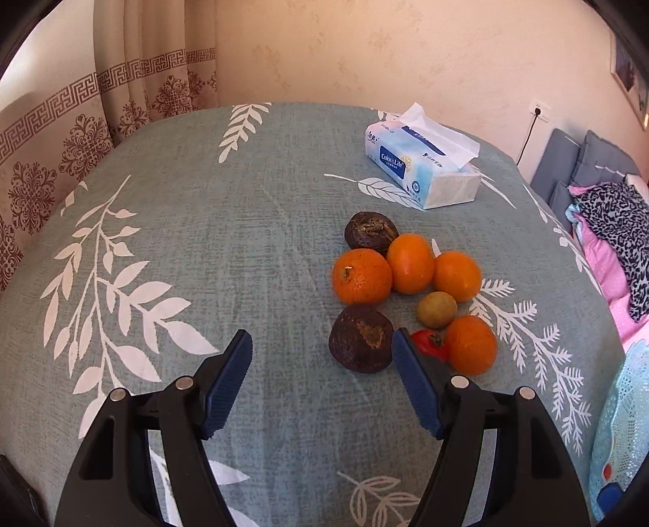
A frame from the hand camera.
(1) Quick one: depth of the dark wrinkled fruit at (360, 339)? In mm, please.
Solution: It's about 130 mm away.
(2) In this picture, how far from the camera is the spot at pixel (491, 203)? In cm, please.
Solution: Maybe 26.6 cm.
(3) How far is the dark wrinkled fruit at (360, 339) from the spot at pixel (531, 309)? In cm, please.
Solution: About 18.5 cm.
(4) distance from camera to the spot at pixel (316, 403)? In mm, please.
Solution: Around 126 mm.
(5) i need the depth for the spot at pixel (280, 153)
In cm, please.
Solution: Looks like 28.1 cm.
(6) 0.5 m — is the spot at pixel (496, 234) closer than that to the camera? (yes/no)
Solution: yes
